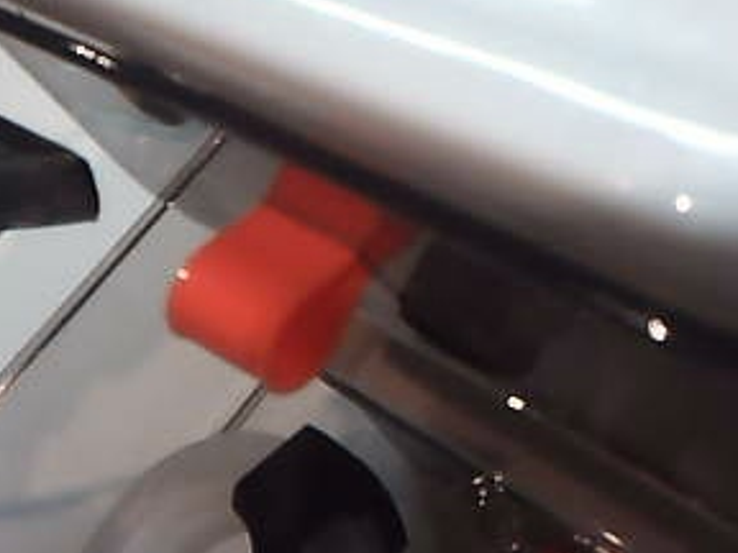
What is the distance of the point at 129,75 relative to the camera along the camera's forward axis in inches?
3.98

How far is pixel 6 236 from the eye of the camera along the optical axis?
359 mm

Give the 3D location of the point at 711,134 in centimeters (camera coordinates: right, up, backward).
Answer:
(2.0, 0.8, -6.9)

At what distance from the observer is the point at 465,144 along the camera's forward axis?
7.7cm

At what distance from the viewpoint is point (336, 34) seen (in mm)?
87

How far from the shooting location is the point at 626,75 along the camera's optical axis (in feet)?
0.243

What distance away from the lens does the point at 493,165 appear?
0.249 ft

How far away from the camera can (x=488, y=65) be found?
0.079m

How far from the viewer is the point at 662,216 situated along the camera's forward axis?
0.069 m

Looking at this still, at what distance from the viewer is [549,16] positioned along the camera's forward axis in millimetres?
80
